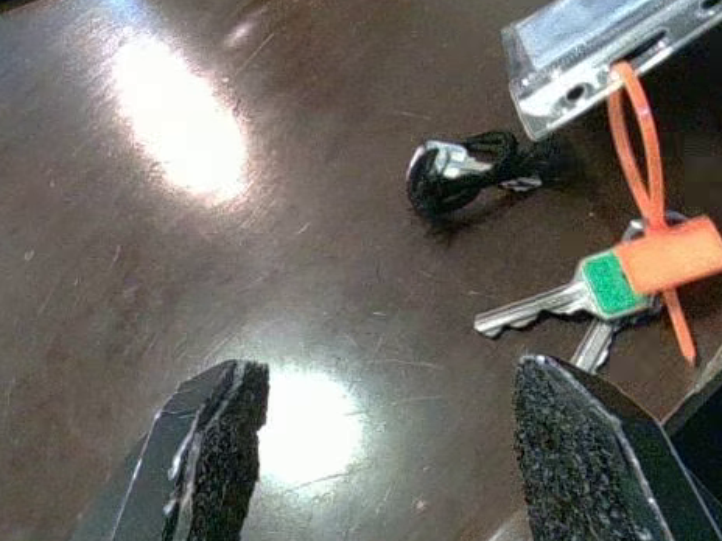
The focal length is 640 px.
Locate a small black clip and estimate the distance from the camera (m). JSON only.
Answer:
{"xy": [475, 173], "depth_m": 0.205}

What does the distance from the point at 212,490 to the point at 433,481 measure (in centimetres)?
9.8

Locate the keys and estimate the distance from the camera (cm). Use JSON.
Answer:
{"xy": [546, 303], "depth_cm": 18.1}

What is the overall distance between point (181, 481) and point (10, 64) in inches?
16.71

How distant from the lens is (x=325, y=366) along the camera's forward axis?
198 mm

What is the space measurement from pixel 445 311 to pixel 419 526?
0.061 meters

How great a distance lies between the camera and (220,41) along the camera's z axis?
32.0 cm

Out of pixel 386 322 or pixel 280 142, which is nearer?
pixel 386 322

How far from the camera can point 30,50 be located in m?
0.408

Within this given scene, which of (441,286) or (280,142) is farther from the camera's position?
(280,142)

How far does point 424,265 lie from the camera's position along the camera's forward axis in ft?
0.662

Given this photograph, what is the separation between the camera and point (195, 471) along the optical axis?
0.252 ft

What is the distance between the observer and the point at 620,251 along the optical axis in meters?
0.173

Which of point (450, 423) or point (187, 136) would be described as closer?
point (450, 423)

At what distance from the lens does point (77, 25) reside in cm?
40.1

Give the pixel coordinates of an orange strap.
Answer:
(638, 150)

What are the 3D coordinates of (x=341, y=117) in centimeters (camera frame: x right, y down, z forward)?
(-0.8, -5.8, 25.1)

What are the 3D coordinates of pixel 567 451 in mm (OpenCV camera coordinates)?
(29, 26, 92)

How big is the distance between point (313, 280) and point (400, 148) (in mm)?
56

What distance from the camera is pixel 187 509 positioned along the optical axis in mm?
72
